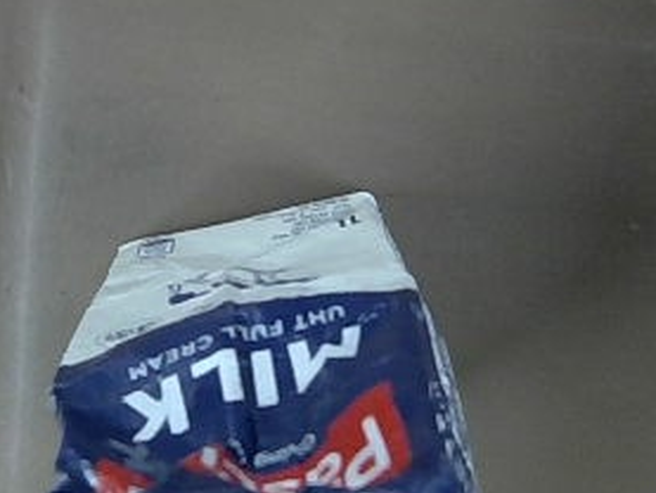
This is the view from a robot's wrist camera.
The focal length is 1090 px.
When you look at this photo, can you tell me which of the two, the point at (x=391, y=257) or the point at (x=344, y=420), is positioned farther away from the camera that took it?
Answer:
point at (x=391, y=257)
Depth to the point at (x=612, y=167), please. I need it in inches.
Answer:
12.6
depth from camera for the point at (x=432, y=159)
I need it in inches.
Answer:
12.4
